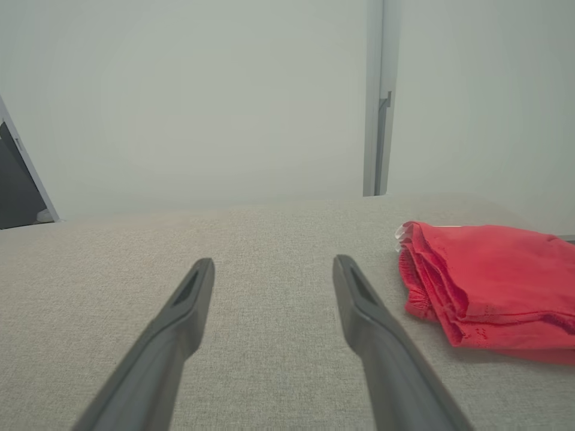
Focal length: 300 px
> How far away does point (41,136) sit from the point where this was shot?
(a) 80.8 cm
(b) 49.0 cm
(a)
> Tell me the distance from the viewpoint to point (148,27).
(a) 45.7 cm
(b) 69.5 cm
(b)
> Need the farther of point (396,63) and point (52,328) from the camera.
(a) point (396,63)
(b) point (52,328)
(a)
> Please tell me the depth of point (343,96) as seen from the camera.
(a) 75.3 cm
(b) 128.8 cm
(a)
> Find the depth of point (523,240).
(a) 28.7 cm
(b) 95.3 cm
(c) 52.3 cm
(a)
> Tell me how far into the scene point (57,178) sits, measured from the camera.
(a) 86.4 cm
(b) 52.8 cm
(a)
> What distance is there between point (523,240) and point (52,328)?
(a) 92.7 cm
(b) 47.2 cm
(b)
